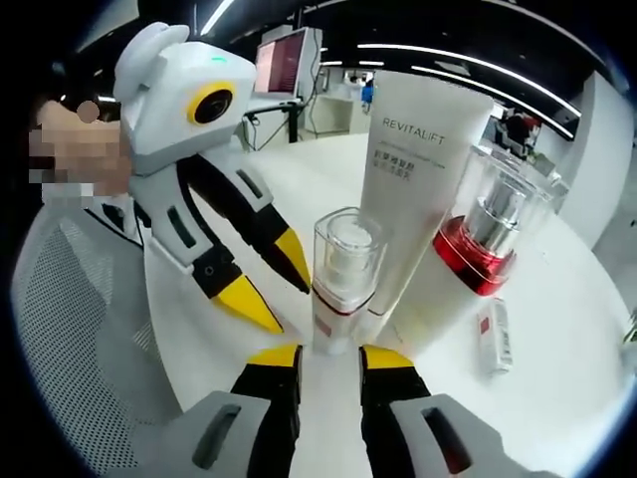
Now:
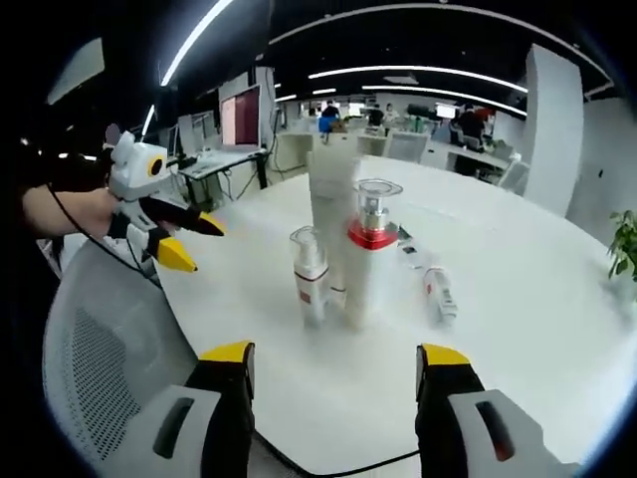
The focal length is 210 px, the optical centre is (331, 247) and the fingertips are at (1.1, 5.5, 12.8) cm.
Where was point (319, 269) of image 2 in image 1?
[361, 296]
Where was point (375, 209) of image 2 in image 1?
[506, 213]
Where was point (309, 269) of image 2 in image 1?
[342, 295]
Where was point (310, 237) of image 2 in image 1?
[360, 239]
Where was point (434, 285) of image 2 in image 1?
[493, 324]
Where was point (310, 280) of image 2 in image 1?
[340, 313]
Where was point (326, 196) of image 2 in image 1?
[404, 157]
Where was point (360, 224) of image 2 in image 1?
[465, 231]
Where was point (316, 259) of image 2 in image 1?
[359, 279]
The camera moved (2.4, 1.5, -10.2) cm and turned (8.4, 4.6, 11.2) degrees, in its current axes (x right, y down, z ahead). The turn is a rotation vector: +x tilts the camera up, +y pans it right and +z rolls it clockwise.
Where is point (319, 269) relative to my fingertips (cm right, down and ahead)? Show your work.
Same point in image 1: (361, 296)
Lens distortion: small
Without the rotation = (361, 296) rotated by (-8.4, -4.6, -11.2) degrees = (357, 323)
Shift in y = 323 - 269 = 54 px
Pixels from centre = 323 - 247 = 76 px
Depth = (focal length * move down - pixels from centre * move ahead) / shift = (210 * 1.5 - 76 * (-10.2)) / 54 = (315 - (-775.2)) / 54 = 1090.2 / 54 = 20.2 cm
Right of the camera = (x - centre x) * depth / focal length = (319 - 331) * 20.2 / 210 = -1.2 cm
Down from the camera = (y - centre y) * depth / focal length = (269 - 247) * 20.2 / 210 = 2.1 cm
From the fingertips = (right, down, depth) - fingertips = (-1.2, 2.1, 20.2) - (1.1, 5.5, 12.8) = (-2.3, -3.4, 7.4) cm
Between the fingers? no
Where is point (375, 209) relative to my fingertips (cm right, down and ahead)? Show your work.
Same point in image 1: (506, 213)
Lens distortion: too large to triangulate
Estimated depth ~ 16.7 cm
Right of the camera = (x - centre x) * depth / focal length = (375 - 331) * 16.7 / 210 = 3.5 cm
Down from the camera = (y - centre y) * depth / focal length = (209 - 247) * 16.7 / 210 = -3.0 cm
From the fingertips = (right, down, depth) - fingertips = (3.5, -3.0, 16.7) - (1.1, 5.5, 12.8) = (2.4, -8.5, 3.9) cm
Between the fingers? no
